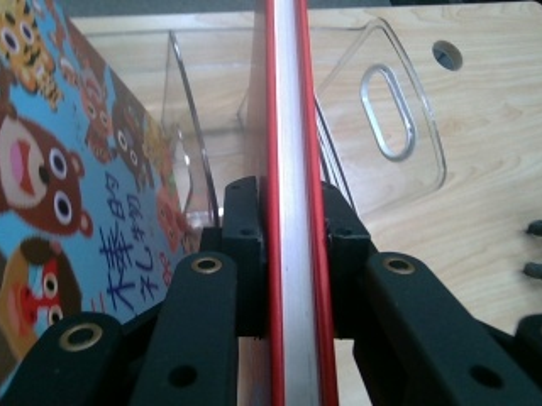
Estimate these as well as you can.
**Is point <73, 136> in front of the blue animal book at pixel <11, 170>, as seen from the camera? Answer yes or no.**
no

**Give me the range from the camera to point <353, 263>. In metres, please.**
Roughly 0.083 metres.

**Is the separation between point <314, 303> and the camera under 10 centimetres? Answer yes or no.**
yes

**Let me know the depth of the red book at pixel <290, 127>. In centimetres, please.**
Looks like 9.3 centimetres.

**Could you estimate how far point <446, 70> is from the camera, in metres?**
Around 0.518 metres.

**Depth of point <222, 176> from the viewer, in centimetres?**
Somewhere near 36.3 centimetres.

